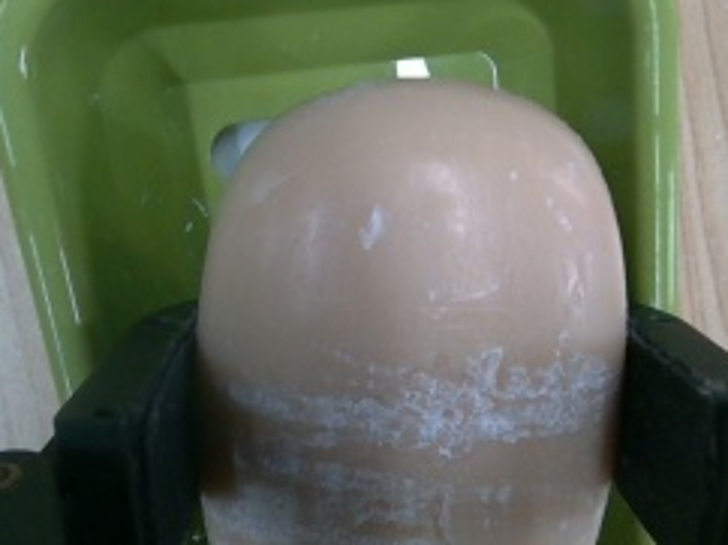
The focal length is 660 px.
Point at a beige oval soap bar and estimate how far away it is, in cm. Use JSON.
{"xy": [413, 305], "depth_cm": 6.3}
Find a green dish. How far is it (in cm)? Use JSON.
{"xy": [142, 55], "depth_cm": 10.8}
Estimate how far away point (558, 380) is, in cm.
6.7
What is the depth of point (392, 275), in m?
0.06
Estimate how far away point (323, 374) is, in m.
0.07
